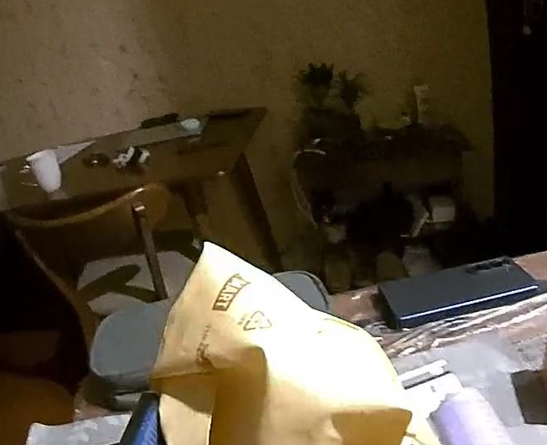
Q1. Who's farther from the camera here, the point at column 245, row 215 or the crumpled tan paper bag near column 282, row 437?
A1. the point at column 245, row 215

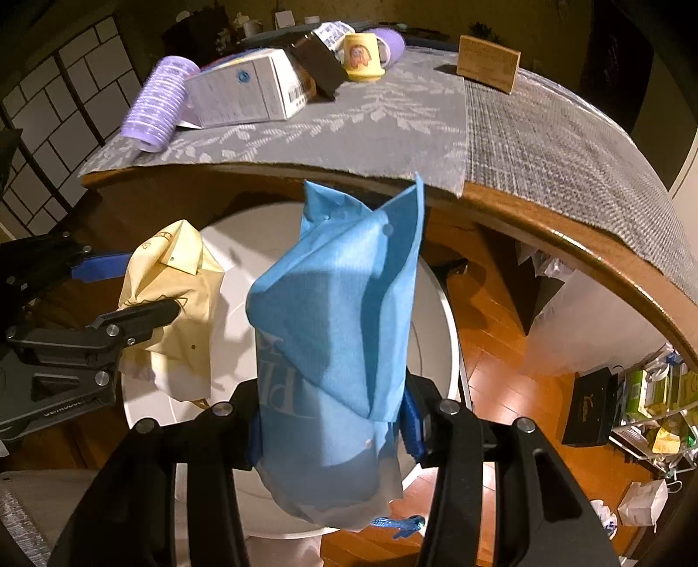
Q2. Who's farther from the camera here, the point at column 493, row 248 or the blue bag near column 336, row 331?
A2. the point at column 493, row 248

